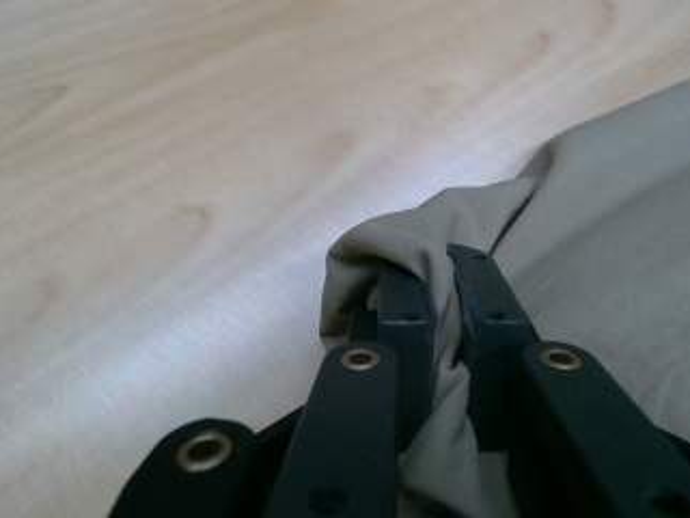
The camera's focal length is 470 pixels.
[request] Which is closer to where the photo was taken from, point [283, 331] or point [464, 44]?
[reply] Point [283, 331] is closer.
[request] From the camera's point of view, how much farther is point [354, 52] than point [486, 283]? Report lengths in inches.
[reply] Just about 2.9 inches.
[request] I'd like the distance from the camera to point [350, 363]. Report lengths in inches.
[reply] It's roughly 2.8 inches from the lens.
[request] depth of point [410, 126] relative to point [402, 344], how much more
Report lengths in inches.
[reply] That's about 2.8 inches.
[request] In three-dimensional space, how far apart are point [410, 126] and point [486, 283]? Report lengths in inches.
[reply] Around 3.1 inches.
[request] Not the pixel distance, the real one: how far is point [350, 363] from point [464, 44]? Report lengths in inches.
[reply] Estimated: 5.4 inches.
